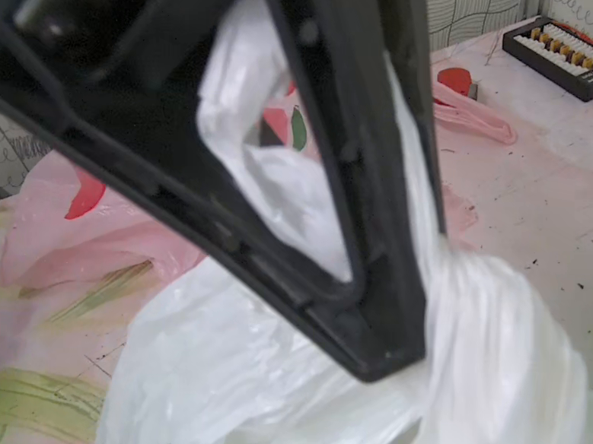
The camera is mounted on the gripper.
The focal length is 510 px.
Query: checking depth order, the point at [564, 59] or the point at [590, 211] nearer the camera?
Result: The point at [590, 211]
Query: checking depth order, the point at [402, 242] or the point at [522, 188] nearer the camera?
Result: The point at [402, 242]
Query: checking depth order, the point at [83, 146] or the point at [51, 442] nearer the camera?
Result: The point at [83, 146]
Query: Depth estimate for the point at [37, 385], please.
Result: Approx. 40.0 centimeters
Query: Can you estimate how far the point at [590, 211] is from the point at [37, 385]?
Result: Approx. 45.8 centimeters
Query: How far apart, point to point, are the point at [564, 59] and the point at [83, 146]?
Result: Approx. 59.7 centimeters
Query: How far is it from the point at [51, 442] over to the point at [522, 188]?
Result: Approx. 41.7 centimeters
